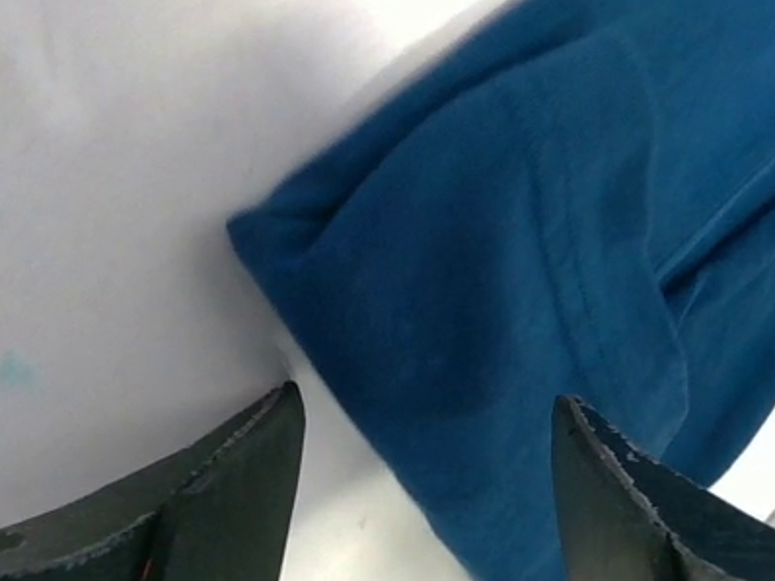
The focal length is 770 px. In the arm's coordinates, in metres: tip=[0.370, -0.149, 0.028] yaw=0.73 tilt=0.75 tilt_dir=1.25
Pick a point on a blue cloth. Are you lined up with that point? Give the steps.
Blue cloth: pixel (610, 207)
Where the gripper would land if lowered vertically: (401, 390)
Error right in the image ≈ 0.052 m
Error up in the image ≈ 0.028 m
Image right, in the arm's axes = (cos(yaw), sin(yaw)) = (cos(0.73), sin(0.73)) = (0.745, 0.667)
Image up, in the arm's axes = (-sin(yaw), cos(yaw)) = (-0.667, 0.745)
Move = error right · image right + error up · image up = 0.052 · (0.745, 0.667) + 0.028 · (-0.667, 0.745) = (0.020, 0.056) m
Target = tip + move = (0.370, -0.149) + (0.020, 0.056) = (0.390, -0.093) m
Distance to move = √(0.020² + 0.056²) = 0.059 m
Lined up (within 0.02 m)? 0.059 ≥ 0.02, so no
